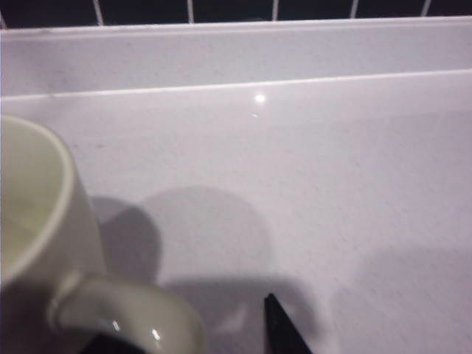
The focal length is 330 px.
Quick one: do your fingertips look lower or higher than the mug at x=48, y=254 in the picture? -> Lower
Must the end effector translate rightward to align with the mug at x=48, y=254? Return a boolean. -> False
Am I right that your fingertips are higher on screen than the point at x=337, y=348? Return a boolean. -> True
